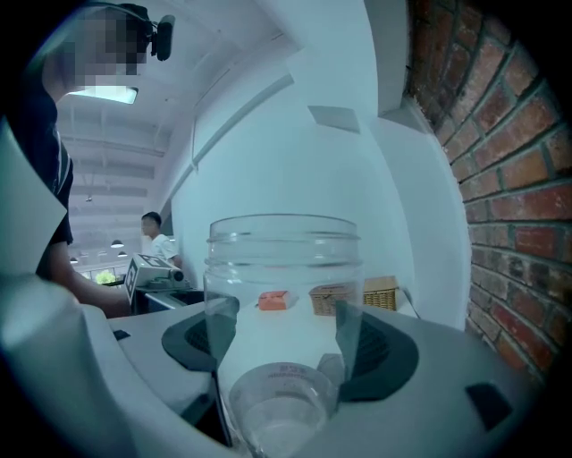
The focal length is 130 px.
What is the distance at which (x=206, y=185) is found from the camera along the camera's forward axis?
3.652 ft

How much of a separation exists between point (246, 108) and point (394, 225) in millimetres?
1231

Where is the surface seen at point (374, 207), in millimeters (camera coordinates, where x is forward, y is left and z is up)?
(491, -359, 98)

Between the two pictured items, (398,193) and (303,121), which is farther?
(303,121)

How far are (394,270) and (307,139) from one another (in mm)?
732

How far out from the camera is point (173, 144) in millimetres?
1688

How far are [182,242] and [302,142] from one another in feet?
5.790

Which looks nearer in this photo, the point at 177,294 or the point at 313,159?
the point at 177,294

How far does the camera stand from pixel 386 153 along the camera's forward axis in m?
0.336

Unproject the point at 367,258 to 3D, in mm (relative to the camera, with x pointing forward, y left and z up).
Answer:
(511, -342, -117)

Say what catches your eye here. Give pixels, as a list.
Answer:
- clear cup (283, 260)

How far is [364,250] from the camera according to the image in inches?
20.43

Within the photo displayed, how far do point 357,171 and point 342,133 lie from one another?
0.679 feet

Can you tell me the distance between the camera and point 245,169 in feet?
2.775

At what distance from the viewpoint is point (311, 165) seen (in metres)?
0.618

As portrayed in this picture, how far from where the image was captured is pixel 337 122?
498 millimetres

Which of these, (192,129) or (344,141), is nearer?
(344,141)

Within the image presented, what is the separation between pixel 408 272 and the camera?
35.5 centimetres
